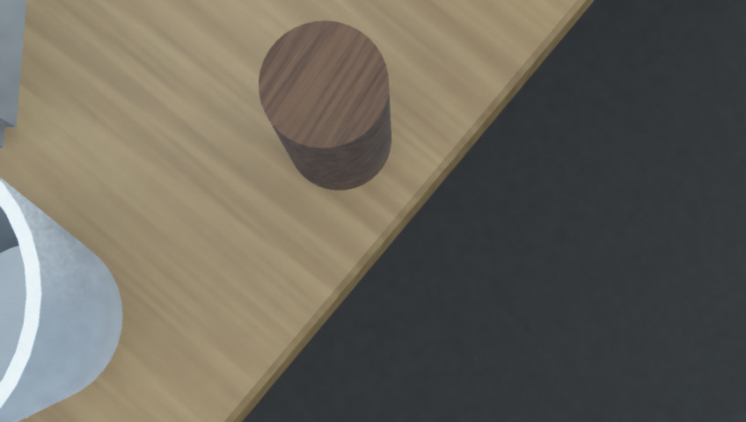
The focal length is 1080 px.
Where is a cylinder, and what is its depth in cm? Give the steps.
Pixel: (329, 103)
Edges: (264, 109), (389, 102)
Size in pixels = sqrt((389 - 264)**2 + (109 - 102)**2) = 125 px
Real size ~ 3.1 cm
Depth = focal length * real size / size in pixels = 1080 * 3.1 / 125 = 26.8 cm
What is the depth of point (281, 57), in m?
0.267
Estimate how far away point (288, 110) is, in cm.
26.5
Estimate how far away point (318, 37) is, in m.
0.267
